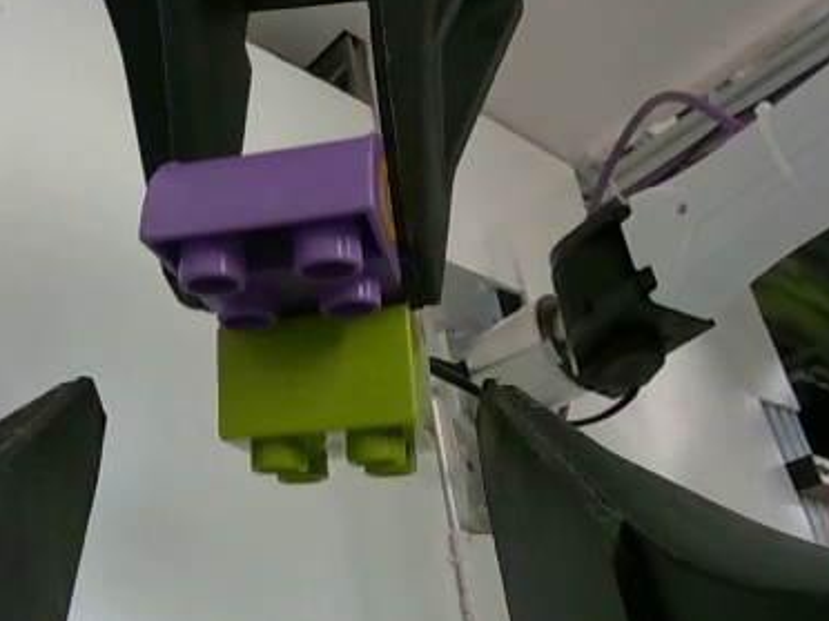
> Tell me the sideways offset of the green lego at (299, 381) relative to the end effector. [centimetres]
Right 0.3 cm
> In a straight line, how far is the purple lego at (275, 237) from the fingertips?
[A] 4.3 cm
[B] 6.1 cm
A
